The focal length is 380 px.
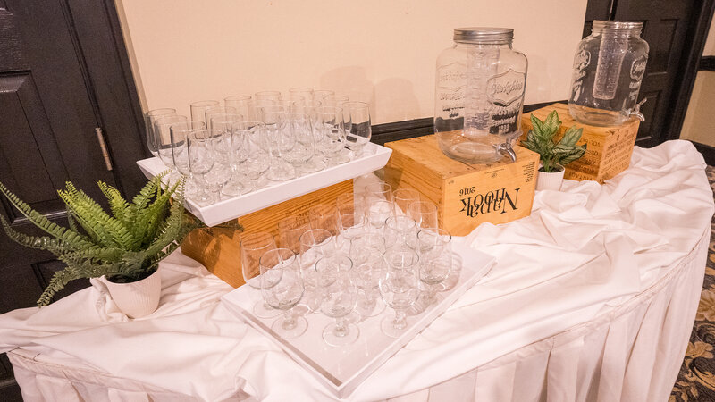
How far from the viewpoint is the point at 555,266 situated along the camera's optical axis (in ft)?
3.61

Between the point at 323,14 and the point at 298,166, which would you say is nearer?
the point at 298,166

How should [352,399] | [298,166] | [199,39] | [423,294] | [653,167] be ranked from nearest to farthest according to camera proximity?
[352,399] < [423,294] < [298,166] < [199,39] < [653,167]

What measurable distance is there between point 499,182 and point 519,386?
24.5 inches

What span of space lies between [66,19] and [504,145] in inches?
55.8

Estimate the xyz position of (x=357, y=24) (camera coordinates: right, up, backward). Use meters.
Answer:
(0.00, 0.73, -1.58)

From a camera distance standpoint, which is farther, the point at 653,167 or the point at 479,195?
the point at 653,167

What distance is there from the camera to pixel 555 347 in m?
0.90

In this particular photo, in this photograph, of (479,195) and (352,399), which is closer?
(352,399)

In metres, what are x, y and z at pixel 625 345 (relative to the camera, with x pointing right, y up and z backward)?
(0.68, -0.37, -0.98)

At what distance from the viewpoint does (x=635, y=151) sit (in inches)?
73.8

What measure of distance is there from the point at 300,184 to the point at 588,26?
93.8 inches

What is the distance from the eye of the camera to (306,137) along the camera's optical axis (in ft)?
3.74

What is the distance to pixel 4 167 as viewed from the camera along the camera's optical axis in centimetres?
127

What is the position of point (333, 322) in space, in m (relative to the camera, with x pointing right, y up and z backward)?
(-0.05, -0.28, -0.88)

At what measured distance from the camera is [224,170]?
3.32 feet

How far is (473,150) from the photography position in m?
1.36

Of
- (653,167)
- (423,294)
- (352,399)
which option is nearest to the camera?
(352,399)

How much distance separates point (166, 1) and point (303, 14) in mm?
472

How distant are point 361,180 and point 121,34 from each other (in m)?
0.93

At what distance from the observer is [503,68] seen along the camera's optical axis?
135 centimetres

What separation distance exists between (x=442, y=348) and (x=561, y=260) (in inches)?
20.4

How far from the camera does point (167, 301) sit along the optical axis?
1.04 m
